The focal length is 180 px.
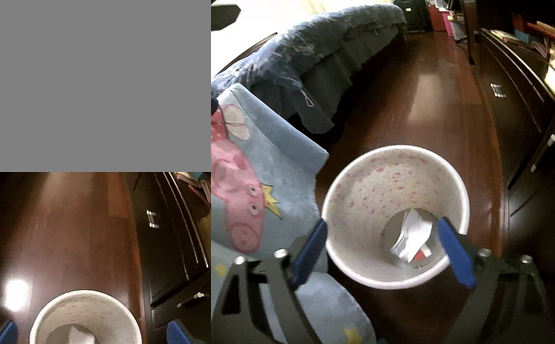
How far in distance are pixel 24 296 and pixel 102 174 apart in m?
0.863

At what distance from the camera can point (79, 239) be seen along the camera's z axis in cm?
75.4

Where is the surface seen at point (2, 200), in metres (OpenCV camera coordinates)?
(-0.481, -0.281, 0.746)

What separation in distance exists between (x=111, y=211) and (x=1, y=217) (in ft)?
1.718

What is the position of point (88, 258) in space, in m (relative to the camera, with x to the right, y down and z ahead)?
(-0.065, 0.001, 0.718)

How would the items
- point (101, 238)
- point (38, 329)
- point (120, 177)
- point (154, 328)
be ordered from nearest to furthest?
point (38, 329), point (154, 328), point (101, 238), point (120, 177)

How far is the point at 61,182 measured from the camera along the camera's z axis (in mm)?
920

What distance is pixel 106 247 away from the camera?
30.30 inches

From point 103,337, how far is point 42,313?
0.826 ft

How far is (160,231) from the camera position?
0.615 meters

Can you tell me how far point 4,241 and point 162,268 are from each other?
0.594 metres

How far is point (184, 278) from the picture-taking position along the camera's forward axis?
45.2 cm

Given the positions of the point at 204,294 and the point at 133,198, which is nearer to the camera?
the point at 204,294

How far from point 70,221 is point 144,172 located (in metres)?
0.415

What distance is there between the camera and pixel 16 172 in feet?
2.874

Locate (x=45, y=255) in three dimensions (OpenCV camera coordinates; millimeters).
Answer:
(-228, -12, 669)

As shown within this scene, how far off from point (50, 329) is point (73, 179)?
0.813m

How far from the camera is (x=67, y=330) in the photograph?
0.508m

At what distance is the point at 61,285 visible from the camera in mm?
627

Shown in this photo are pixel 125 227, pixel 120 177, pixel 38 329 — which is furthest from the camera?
pixel 120 177

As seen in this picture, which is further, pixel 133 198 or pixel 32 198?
pixel 133 198

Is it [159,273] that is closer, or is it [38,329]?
[38,329]

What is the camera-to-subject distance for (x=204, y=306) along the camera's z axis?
360 millimetres
